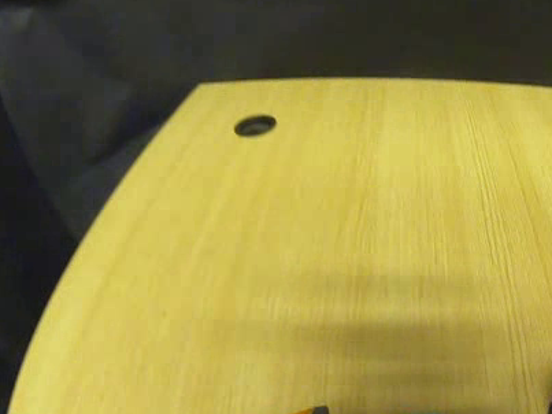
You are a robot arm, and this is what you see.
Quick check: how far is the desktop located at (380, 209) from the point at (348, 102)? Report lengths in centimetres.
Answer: 22.7 cm
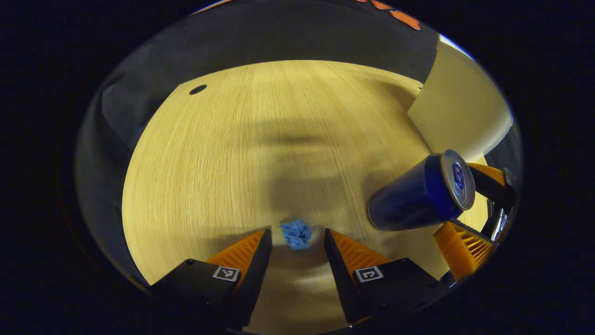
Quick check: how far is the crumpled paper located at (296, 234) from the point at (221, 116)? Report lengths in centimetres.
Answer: 24.0 cm
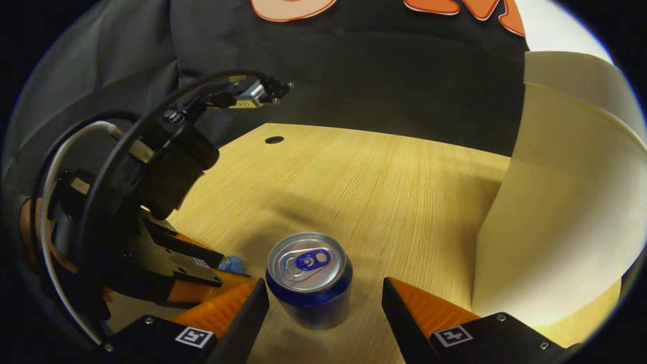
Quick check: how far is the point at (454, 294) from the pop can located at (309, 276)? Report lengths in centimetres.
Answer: 18.9 cm
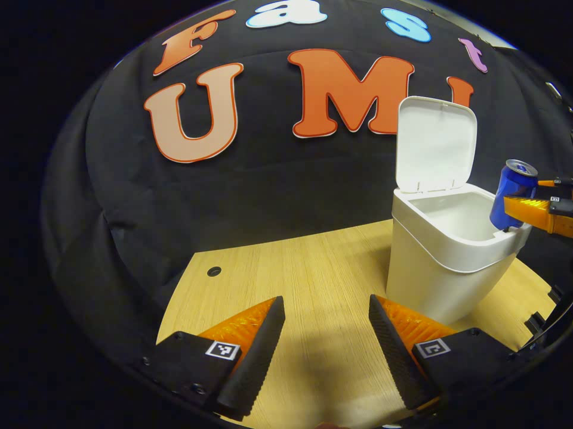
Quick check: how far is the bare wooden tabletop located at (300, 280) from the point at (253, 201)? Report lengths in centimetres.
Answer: 28.8 cm
